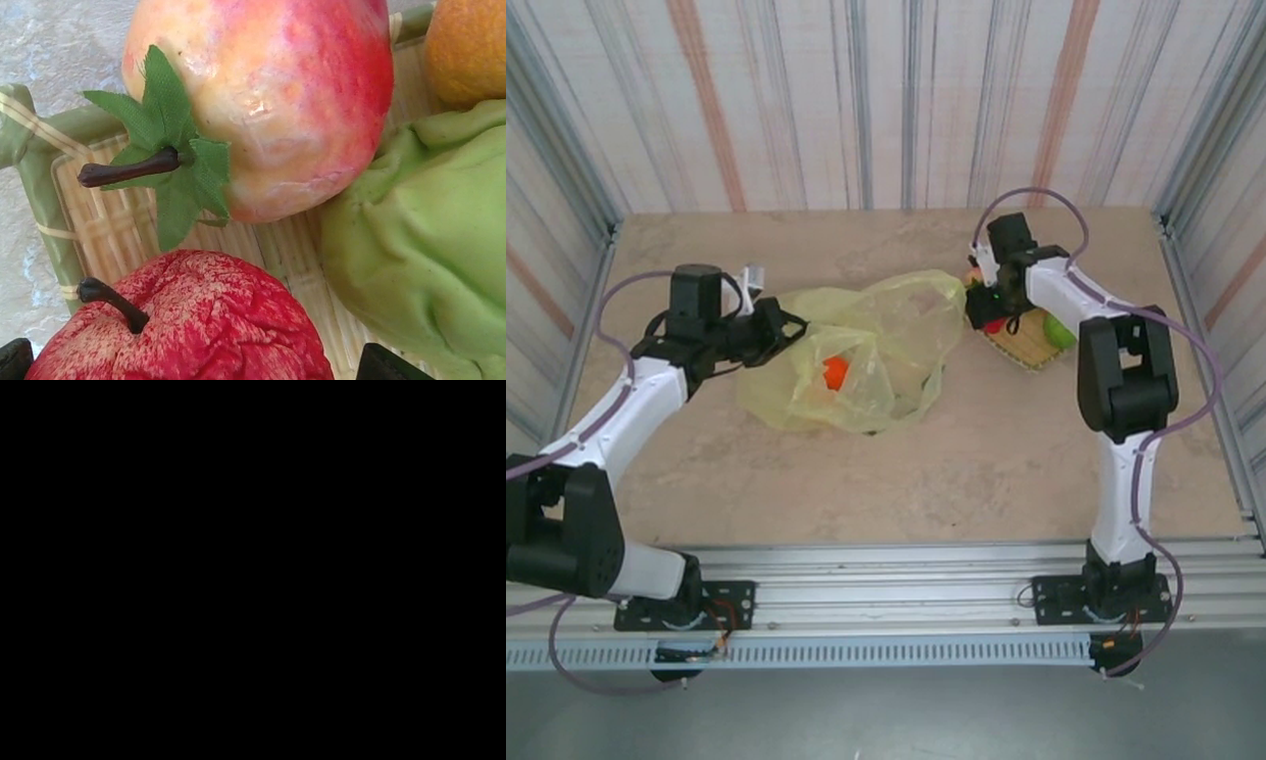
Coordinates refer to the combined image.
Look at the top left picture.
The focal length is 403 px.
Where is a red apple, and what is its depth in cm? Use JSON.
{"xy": [176, 341], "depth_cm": 7.0}
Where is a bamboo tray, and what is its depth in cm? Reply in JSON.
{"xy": [99, 224], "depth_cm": 11.5}
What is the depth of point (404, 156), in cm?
9.3
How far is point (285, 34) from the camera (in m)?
0.065
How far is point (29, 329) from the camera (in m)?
0.131
